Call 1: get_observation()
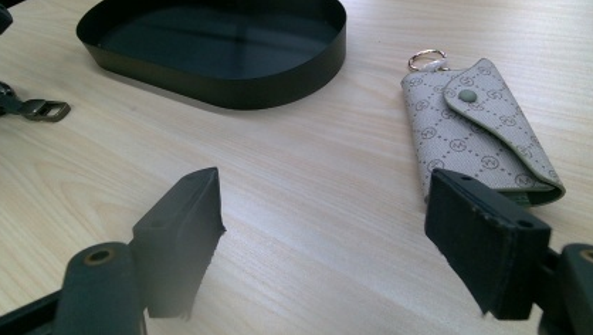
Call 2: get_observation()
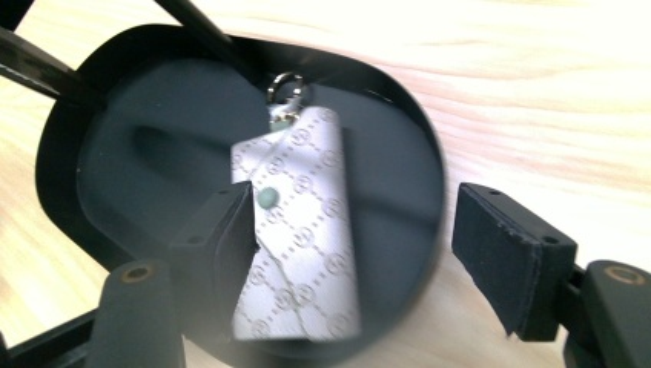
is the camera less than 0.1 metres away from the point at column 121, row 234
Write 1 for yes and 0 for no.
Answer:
0
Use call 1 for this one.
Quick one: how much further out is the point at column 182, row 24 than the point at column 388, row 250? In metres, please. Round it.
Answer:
0.19 metres
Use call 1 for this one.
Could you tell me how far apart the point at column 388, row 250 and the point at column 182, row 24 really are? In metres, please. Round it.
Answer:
0.33 metres
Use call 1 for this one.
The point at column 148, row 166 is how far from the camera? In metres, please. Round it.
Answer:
0.22 metres
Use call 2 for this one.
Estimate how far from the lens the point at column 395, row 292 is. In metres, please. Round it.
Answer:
0.15 metres
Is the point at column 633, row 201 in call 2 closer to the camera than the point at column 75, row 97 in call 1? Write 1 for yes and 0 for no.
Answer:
1
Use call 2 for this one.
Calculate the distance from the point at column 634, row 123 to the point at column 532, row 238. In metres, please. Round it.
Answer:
0.11 metres
